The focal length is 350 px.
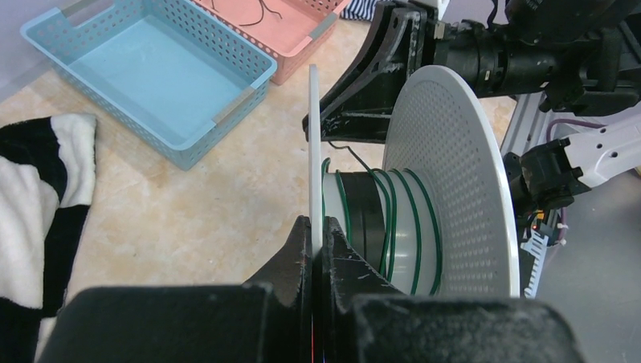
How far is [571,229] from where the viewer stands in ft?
2.005

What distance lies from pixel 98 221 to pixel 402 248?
450 millimetres

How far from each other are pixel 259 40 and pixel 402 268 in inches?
18.78

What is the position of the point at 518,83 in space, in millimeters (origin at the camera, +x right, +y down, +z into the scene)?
(158, -79, 275)

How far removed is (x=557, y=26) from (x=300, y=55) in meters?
0.421

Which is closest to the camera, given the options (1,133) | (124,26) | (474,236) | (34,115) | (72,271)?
(474,236)

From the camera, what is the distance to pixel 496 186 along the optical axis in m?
0.118

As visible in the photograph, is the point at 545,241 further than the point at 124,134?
Yes

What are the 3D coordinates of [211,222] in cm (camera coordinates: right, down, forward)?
(-15.5, 5.9, 49.2)

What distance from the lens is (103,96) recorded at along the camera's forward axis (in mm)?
446

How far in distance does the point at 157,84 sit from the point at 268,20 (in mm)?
252

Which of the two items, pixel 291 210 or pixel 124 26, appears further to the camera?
pixel 124 26

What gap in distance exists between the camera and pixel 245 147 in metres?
0.551

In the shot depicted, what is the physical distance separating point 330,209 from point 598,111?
0.261 meters

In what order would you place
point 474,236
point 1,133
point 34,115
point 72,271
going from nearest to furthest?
point 474,236, point 72,271, point 1,133, point 34,115

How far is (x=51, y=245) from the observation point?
419 mm

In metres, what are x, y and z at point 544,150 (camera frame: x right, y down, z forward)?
(0.320, -0.044, 0.494)

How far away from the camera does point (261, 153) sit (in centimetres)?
55.3

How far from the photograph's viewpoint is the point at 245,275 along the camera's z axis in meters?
0.472

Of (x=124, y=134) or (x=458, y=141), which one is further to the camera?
(x=124, y=134)

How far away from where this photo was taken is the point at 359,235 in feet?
0.543

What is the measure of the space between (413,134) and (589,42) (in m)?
0.171

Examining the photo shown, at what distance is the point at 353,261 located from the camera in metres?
0.095
